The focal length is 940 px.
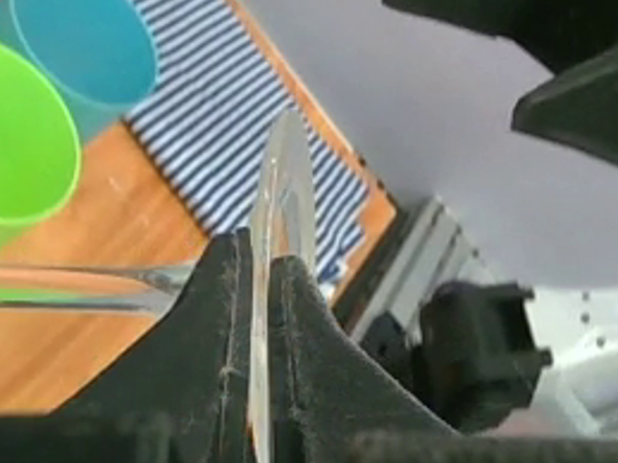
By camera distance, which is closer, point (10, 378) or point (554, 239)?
point (10, 378)

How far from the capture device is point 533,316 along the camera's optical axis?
0.626 m

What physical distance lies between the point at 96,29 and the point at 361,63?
498mm

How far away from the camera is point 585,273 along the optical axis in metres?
0.946

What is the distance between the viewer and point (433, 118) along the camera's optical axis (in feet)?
3.037

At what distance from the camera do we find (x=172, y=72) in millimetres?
712

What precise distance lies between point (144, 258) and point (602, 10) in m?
0.355

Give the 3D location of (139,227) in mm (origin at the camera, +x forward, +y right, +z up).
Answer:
(629, -115, 3)

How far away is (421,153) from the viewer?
3.108 feet

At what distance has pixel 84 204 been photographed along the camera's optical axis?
60.1cm

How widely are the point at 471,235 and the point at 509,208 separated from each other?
0.164ft

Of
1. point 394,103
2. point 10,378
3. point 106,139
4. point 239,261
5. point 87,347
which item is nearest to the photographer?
point 239,261

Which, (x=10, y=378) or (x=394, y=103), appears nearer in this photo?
(x=10, y=378)

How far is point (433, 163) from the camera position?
948 millimetres

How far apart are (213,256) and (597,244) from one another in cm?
85.1

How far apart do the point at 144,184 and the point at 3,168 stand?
258 mm

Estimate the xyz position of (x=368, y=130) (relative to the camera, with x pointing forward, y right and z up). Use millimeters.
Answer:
(954, 60, 105)

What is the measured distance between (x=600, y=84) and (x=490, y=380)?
0.338 metres

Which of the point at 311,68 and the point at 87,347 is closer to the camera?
the point at 87,347

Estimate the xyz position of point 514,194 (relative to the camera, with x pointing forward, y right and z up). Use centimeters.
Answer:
(93.3, 20.2, 3.8)

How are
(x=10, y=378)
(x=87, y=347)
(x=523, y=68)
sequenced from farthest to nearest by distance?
(x=523, y=68)
(x=87, y=347)
(x=10, y=378)

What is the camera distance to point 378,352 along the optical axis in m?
0.716

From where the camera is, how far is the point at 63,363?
535 millimetres
